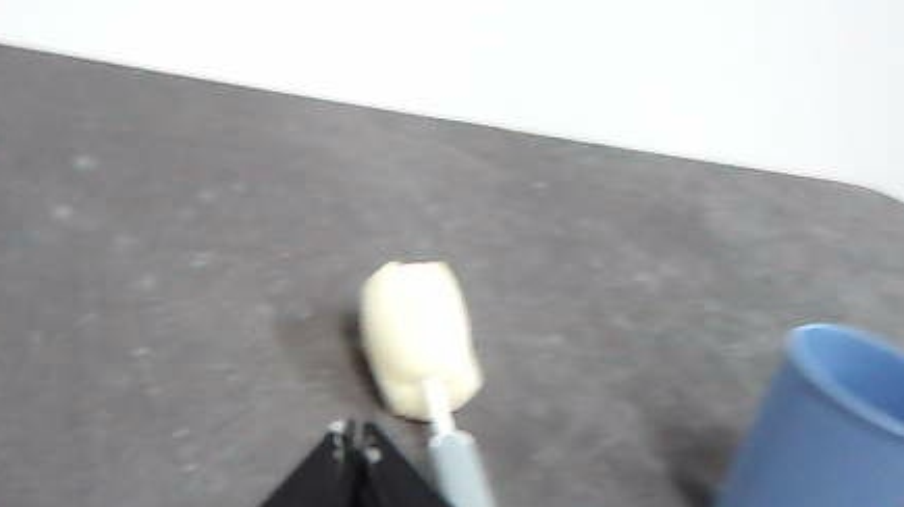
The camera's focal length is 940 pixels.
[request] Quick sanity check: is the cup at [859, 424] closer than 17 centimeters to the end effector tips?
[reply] no
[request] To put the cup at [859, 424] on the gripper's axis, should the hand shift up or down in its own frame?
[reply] down
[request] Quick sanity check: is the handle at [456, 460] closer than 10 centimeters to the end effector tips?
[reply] no
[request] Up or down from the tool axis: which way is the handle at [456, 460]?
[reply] down
